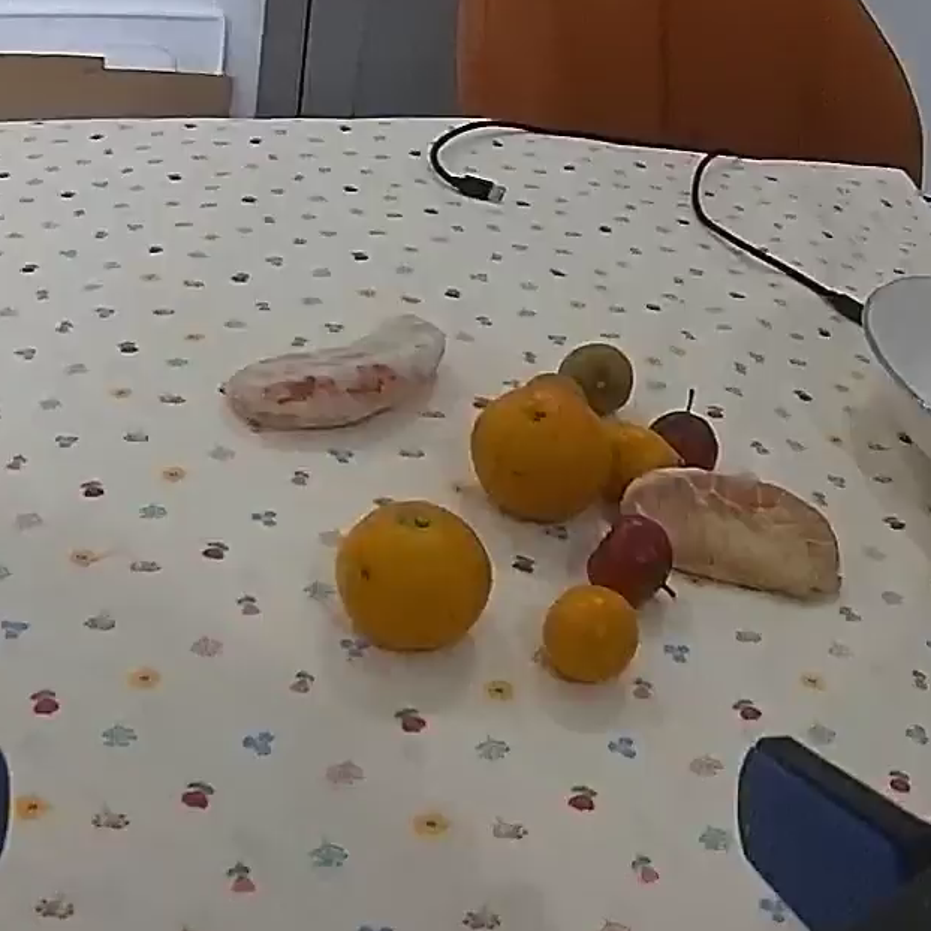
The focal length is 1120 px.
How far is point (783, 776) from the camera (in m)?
0.122
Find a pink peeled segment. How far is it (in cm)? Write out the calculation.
Pixel: (377, 371)
Edges: (236, 414), (443, 349)
Size in pixels = sqrt((443 - 236)^2 + (414 - 349)^2) = 217 px
Physical size: about 7.7 cm
Distance from the camera = focal length * physical size / size in pixels = 1120 * 7.7 / 217 = 39.7 cm
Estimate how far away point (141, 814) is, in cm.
23.7
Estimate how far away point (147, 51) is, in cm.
169.2
